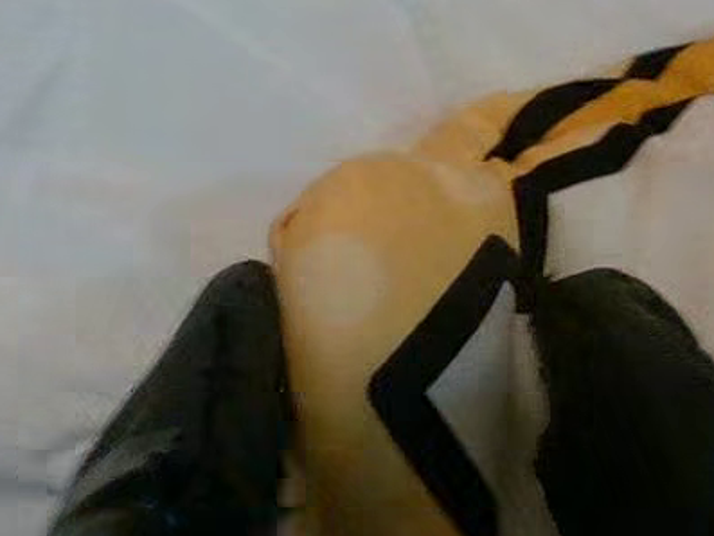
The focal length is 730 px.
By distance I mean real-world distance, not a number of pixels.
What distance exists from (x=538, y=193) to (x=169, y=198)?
0.055 metres

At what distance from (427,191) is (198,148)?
0.131 feet

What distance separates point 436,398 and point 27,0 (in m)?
0.096

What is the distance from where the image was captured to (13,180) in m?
0.112

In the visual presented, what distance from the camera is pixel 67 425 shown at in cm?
10.2

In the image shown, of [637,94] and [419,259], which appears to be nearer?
[419,259]

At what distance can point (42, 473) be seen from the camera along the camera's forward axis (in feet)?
0.340

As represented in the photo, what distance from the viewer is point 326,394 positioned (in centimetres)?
8.3

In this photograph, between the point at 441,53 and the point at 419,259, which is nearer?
the point at 419,259

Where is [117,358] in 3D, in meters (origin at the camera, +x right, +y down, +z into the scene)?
(-0.033, 0.013, 0.102)

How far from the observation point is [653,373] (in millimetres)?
75

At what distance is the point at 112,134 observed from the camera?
116mm

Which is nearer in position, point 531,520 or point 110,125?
point 531,520

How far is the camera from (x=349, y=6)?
127 mm

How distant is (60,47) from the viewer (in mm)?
120

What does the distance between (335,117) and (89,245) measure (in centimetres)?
4.3

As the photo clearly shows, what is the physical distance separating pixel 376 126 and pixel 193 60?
0.033 m

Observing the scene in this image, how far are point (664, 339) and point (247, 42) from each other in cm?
8.1

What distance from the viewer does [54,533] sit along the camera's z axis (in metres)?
0.064

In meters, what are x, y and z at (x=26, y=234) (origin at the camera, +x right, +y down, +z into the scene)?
(-0.050, -0.005, 0.110)

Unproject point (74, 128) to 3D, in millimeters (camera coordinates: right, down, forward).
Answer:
(-45, -22, 116)
